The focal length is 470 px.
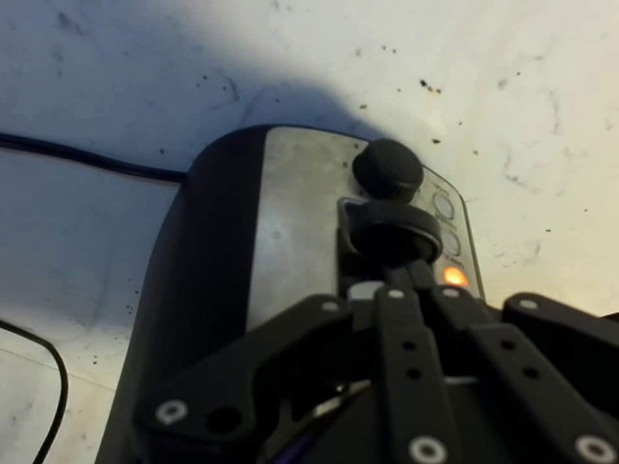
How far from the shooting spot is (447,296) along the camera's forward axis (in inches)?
4.98

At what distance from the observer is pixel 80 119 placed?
228mm

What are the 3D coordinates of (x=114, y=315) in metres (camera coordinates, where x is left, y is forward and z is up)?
(0.153, 0.371, -0.065)

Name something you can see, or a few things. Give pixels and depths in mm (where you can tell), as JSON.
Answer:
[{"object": "orange light", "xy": [456, 276]}, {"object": "round dial", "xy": [388, 169], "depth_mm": 186}]

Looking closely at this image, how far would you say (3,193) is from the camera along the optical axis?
26.9 centimetres

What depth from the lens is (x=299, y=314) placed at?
4.61 inches

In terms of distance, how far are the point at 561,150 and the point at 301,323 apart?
0.607 ft

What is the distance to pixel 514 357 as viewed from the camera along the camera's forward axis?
0.09m

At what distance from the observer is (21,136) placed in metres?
0.24

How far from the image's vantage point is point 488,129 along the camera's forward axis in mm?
225

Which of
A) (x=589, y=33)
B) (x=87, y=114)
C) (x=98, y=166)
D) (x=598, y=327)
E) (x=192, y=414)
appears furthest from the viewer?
(x=98, y=166)

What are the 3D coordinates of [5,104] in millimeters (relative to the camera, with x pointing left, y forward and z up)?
(142, 223, 60)

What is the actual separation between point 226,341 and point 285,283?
26 millimetres

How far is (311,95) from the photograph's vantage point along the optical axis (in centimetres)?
21.4

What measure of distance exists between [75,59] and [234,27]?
7.2cm

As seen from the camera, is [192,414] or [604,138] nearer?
[192,414]

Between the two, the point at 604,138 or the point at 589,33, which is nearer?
the point at 589,33

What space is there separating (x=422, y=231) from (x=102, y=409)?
17.12 inches
